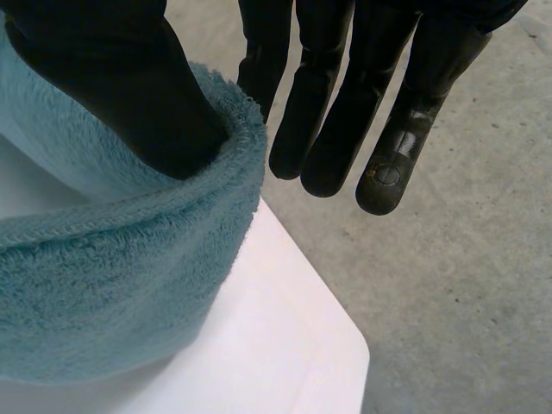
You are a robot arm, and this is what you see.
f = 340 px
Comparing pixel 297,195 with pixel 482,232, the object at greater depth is pixel 297,195.
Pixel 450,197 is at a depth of 639mm.
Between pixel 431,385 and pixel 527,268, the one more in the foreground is pixel 527,268.
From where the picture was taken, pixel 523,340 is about 638mm away.
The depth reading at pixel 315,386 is 516mm.
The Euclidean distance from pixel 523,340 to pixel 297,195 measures 517mm.
